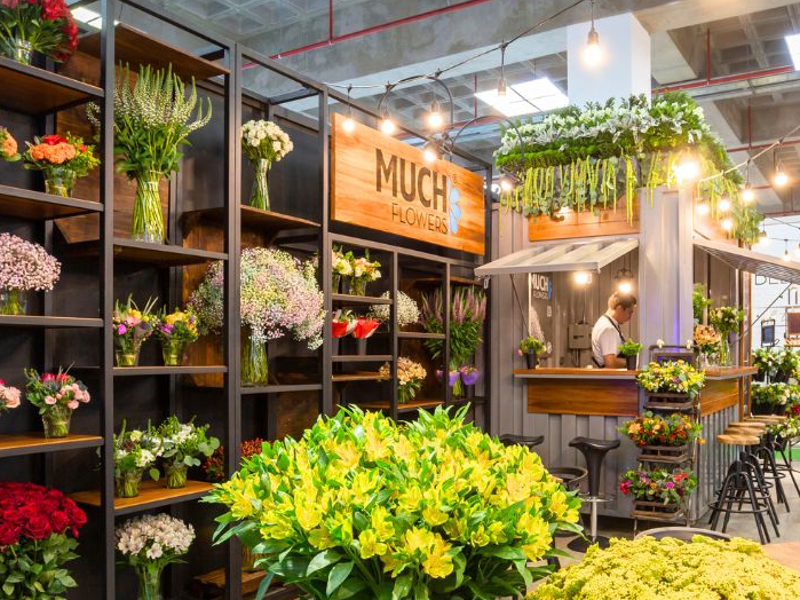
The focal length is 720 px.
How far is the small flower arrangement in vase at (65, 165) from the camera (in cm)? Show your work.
Edges: (27, 143), (73, 189)
Actual size ≈ 28.0 cm
Size in the image = √((73 − 27)² + (189 − 143)²) = 65 px
Depth = focal length × actual size / size in the image = 720 × 28.0 / 65 = 310.2 cm
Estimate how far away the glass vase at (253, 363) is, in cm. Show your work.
Edges: (254, 335), (254, 385)
Actual size ≈ 28.7 cm
Size in the image = 385 − 335 = 50 px
Depth = focal length × actual size / size in the image = 720 × 28.7 / 50 = 413.3 cm
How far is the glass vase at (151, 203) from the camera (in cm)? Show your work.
Edges: (150, 171), (148, 241)
Actual size ≈ 34.8 cm
Size in the image = √((150 − 148)² + (241 − 171)²) = 70 px
Depth = focal length × actual size / size in the image = 720 × 34.8 / 70 = 357.9 cm
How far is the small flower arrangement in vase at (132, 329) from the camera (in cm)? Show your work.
Edges: (132, 300), (132, 366)
Actual size ≈ 32.0 cm
Size in the image = 366 − 300 = 66 px
Depth = focal length × actual size / size in the image = 720 × 32.0 / 66 = 349.1 cm
